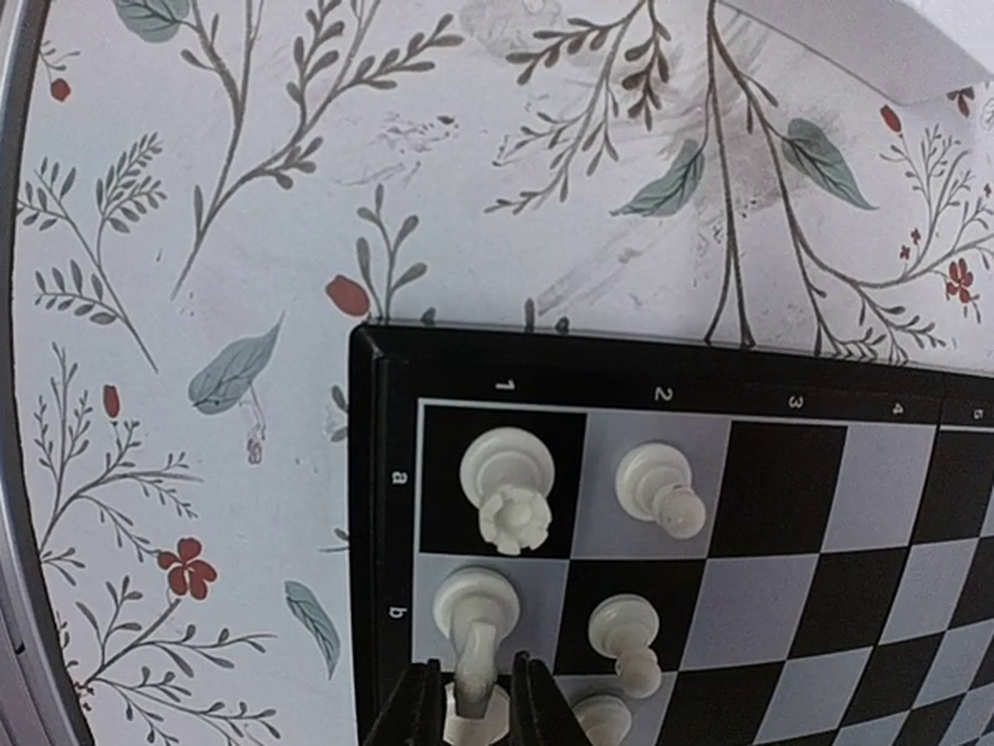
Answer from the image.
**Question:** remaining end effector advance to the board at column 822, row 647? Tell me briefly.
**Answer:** The board: 1.7 centimeters.

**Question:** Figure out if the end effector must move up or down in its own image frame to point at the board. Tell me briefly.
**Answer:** Head down to aim at the board.

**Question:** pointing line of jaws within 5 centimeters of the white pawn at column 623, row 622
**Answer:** yes

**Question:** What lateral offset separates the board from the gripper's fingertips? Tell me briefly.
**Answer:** About 9.3 centimeters right, I think.

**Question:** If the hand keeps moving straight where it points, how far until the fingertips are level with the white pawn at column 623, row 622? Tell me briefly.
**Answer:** About 1.7 centimeters.

